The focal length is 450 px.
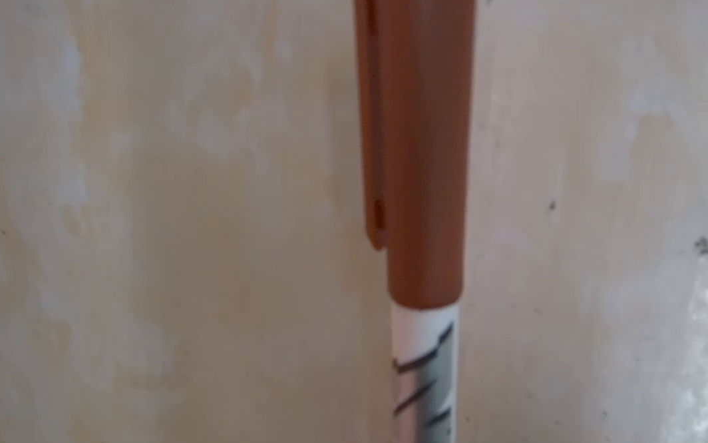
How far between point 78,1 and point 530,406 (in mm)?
120

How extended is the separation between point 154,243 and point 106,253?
13 millimetres

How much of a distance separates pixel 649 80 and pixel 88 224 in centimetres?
11.9

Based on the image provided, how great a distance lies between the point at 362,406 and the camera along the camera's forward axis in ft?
0.308

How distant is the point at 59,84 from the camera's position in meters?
0.111

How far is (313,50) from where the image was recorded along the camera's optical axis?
90 millimetres

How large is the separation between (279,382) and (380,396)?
0.023m

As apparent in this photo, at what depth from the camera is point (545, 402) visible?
80 millimetres

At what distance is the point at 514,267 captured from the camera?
0.080 metres

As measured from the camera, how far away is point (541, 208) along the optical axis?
0.256 ft

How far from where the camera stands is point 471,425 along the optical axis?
0.281ft

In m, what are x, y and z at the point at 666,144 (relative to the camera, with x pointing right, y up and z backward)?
(0.053, 0.012, -0.070)

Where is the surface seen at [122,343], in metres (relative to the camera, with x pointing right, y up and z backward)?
(-0.054, -0.028, -0.114)

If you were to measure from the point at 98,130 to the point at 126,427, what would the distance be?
0.066 meters

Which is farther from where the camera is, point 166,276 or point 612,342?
point 166,276

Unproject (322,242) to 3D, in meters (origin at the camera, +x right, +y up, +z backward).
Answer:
(-0.006, -0.005, -0.093)

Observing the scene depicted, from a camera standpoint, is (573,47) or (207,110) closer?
(573,47)

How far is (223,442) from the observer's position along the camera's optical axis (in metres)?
0.107

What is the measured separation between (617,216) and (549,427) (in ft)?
0.132

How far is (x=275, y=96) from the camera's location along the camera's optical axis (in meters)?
0.094

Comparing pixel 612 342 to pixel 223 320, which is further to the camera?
pixel 223 320
